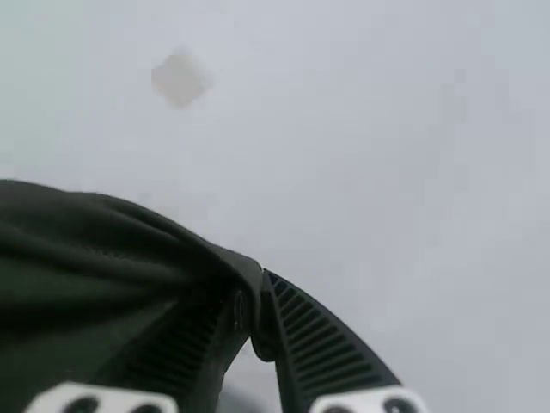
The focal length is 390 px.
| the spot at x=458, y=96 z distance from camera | 48.4cm |
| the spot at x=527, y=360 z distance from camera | 54.3cm |
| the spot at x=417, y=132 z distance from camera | 50.4cm |
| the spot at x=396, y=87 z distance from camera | 49.2cm |
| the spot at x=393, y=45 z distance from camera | 47.4cm |
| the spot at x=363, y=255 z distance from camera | 54.9cm |
